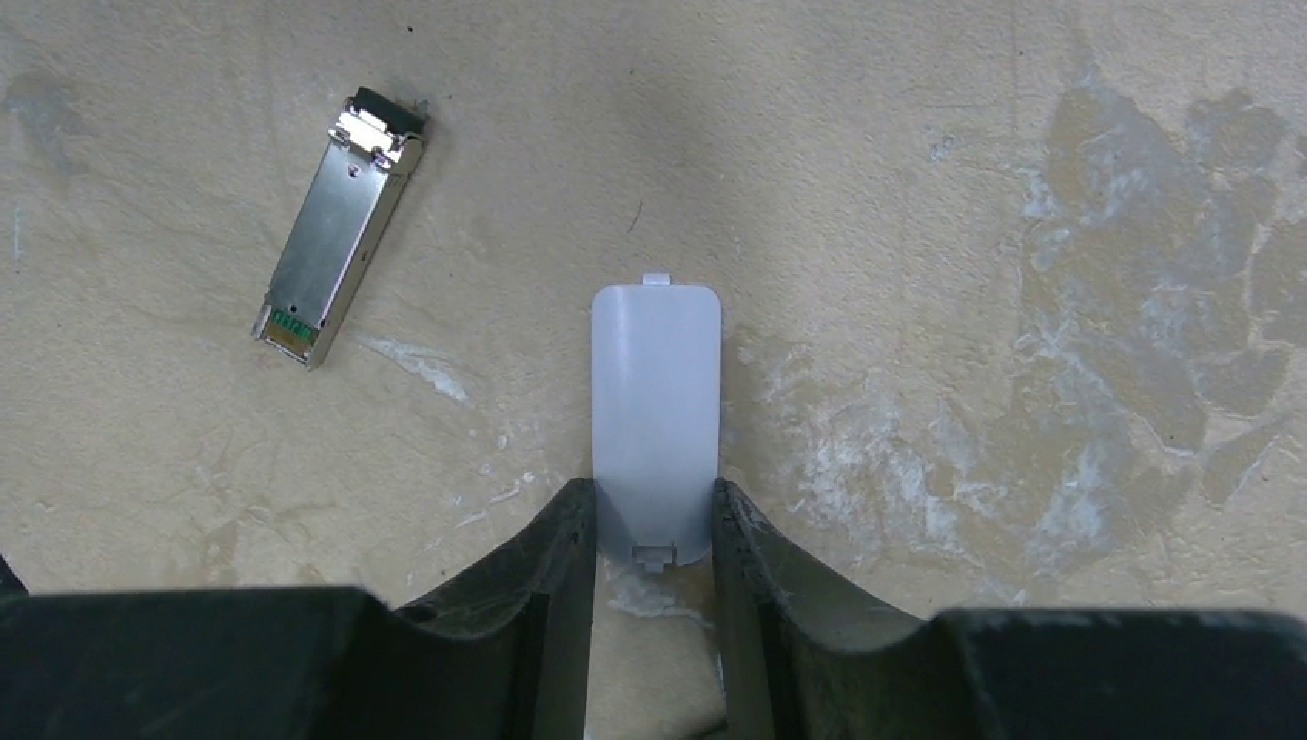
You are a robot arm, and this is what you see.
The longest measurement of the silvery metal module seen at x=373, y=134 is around 5.7 cm.
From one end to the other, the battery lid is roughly 6.4 cm.
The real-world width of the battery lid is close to 2.6 cm.
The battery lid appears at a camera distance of 13.8 cm.
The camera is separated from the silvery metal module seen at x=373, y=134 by 12.7 cm.
